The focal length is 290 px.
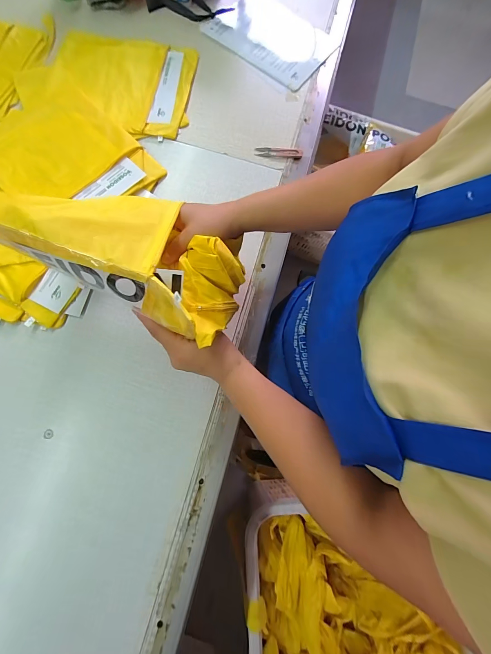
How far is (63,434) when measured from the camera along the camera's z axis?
1.559ft

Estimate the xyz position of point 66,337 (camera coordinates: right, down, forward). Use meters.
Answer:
(-0.314, 0.012, 0.485)

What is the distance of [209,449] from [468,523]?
37.9 centimetres

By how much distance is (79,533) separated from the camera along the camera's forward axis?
46.2cm

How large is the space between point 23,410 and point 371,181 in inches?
24.14

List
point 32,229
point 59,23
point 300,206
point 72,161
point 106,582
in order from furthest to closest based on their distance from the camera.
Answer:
point 59,23 → point 72,161 → point 106,582 → point 300,206 → point 32,229

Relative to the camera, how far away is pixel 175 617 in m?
0.467

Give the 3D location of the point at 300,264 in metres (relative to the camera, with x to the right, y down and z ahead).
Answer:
(0.110, -0.143, 0.617)

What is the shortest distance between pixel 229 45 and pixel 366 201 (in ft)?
2.320

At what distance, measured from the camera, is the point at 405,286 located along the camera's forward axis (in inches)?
8.65

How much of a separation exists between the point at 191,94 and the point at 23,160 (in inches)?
15.31

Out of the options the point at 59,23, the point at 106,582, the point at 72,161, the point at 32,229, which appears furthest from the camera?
the point at 59,23

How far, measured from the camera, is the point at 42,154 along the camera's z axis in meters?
0.505

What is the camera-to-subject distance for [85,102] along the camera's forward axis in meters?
0.529

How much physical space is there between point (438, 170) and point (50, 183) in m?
0.621

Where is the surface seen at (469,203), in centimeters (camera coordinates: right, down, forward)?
(13.6, -7.9, 18.2)

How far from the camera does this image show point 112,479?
0.475 meters

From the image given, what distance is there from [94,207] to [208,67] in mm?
556

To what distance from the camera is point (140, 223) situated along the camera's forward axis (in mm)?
310

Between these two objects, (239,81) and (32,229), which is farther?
(239,81)

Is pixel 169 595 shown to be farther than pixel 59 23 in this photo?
No

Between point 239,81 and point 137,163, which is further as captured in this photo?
point 239,81

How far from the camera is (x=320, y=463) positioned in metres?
0.327
